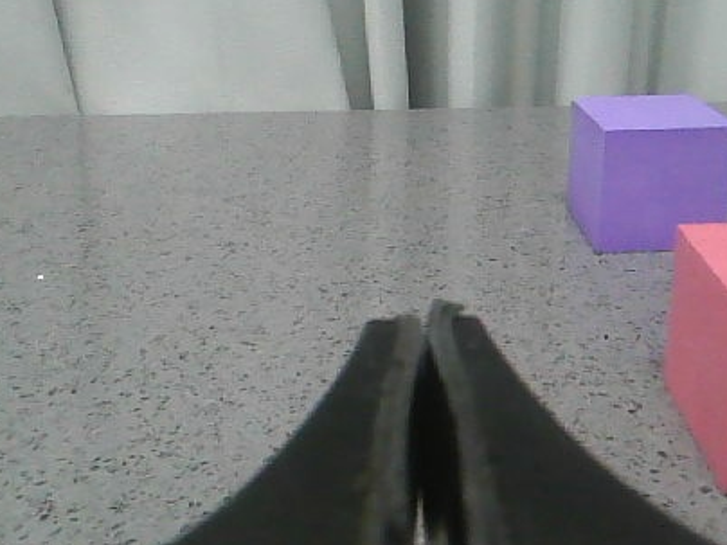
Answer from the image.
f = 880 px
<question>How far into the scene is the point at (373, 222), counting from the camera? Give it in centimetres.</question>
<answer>~44.9 centimetres</answer>
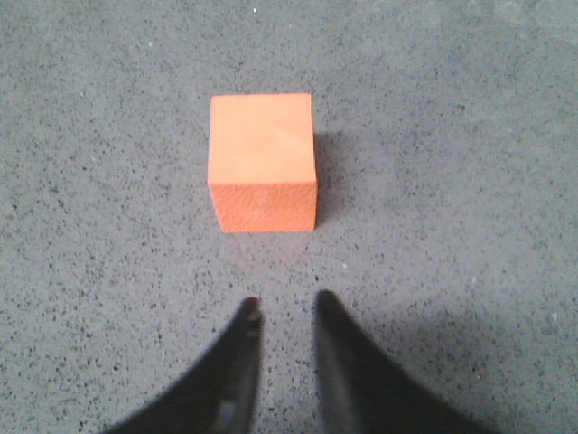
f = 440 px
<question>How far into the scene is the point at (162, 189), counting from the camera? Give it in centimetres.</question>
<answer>~30.3 centimetres</answer>
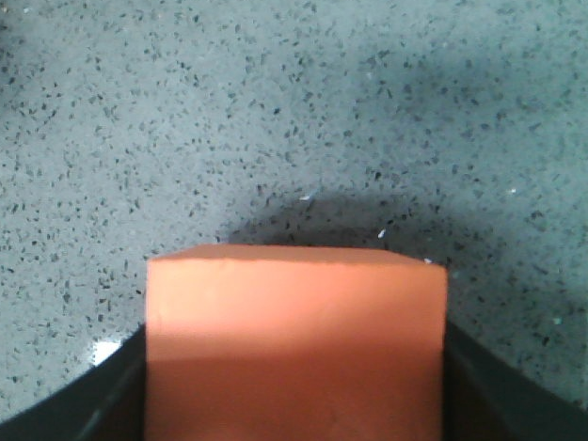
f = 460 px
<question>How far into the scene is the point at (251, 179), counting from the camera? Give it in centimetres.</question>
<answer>~16.4 centimetres</answer>
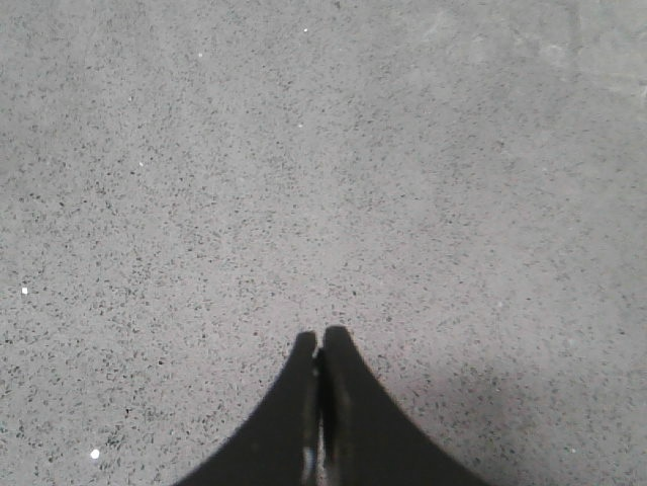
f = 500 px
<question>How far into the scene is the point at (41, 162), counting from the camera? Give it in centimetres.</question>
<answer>~35.4 centimetres</answer>
